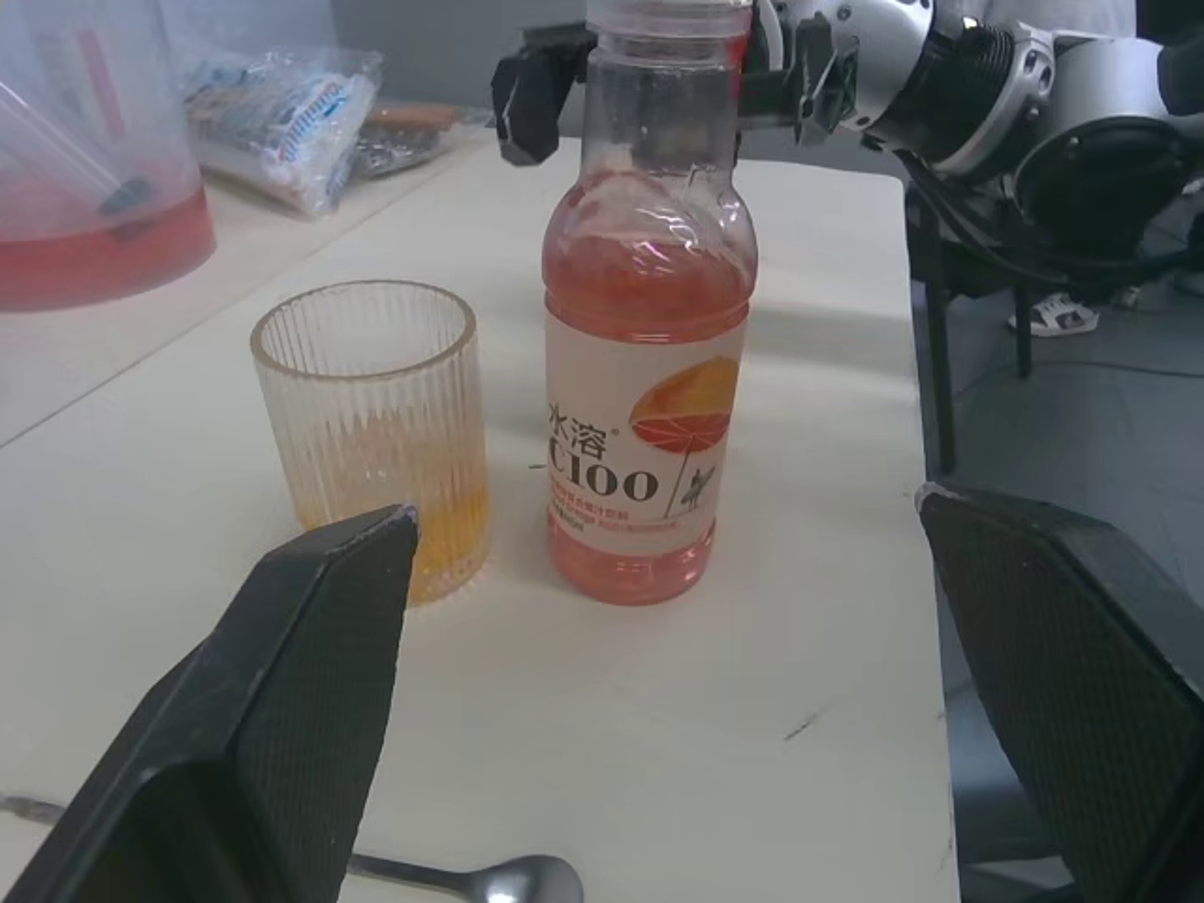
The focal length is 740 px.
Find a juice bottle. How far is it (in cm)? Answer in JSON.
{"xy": [649, 245], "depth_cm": 19.2}
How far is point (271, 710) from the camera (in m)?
0.060
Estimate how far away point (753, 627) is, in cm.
25.1
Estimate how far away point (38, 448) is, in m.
0.320
